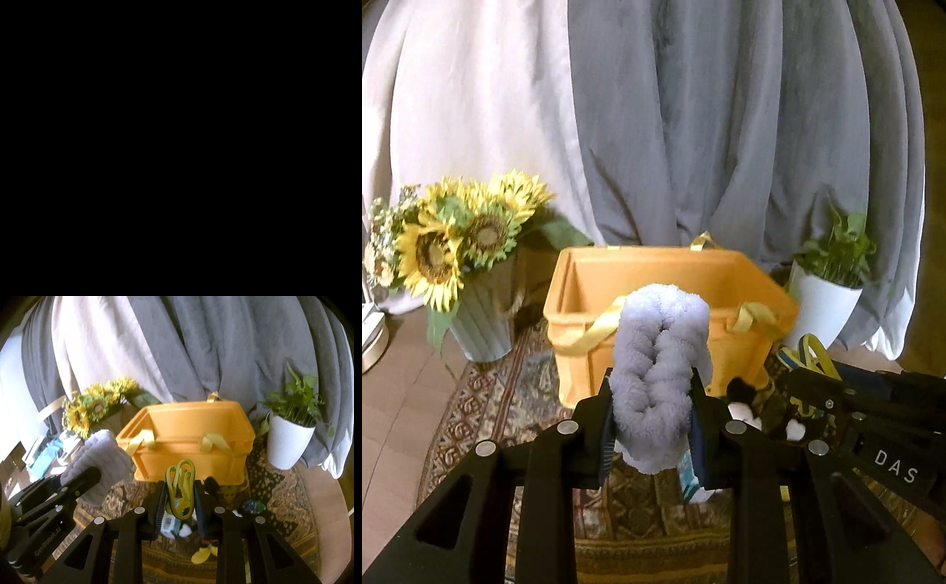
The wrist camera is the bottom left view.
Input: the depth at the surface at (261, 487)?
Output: 11.3 inches
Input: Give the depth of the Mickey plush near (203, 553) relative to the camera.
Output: 7.4 inches
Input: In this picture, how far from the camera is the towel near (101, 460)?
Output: 5.0 inches
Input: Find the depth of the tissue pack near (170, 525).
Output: 8.3 inches
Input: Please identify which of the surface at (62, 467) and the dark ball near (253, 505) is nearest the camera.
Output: The dark ball near (253, 505)
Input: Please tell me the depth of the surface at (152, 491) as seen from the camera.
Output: 13.2 inches
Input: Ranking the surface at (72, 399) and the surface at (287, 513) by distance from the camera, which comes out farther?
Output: The surface at (72, 399)
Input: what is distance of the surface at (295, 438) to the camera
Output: 9.2 inches
